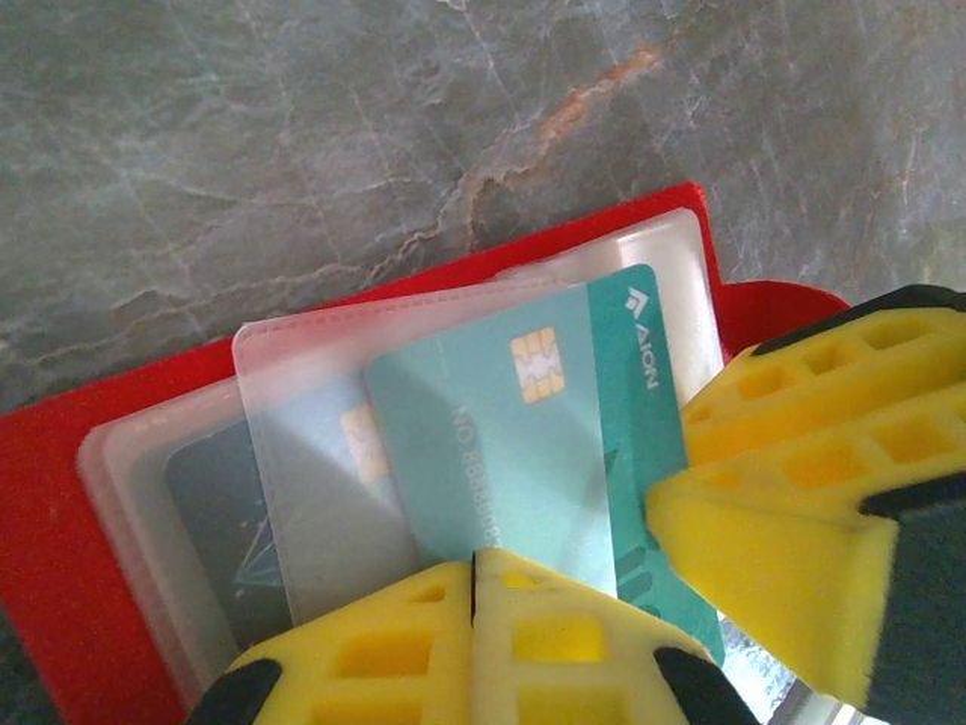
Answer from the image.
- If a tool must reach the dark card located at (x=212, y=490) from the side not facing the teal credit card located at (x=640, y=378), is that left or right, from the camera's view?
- left
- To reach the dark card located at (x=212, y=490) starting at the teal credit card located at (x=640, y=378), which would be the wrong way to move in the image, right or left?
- right
